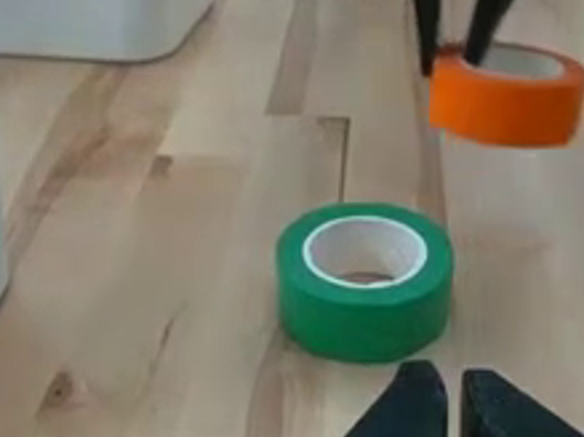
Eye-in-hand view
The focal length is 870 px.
Which is nearer to us in this shot, the point at column 94, row 131 or the point at column 364, row 377? Return JSON.
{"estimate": "point at column 364, row 377"}
How far do you reckon the point at column 140, row 105 is from the point at column 105, row 19, in cm? Return JSON.
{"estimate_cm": 6.2}
does the point at column 6, row 163 sit closer to the lens than the point at column 353, row 30 does
Return JSON.
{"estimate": true}
Depth reading at the point at column 92, row 9, in cm? Return JSON.
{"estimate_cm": 48.1}
The point at column 6, row 163 is how far from the point at column 92, row 9, in cm? Return JSON.
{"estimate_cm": 11.8}
What depth would a depth sensor at the camera report for the point at column 105, row 19, in cm? Return JSON.
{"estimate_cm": 48.4}
What distance is the point at column 140, row 105 from the camera at, in cm? Return JSON.
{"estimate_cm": 45.5}
So how far is the point at column 94, row 131 from the point at column 364, row 377, in cm? Return JSON.
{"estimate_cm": 21.3}
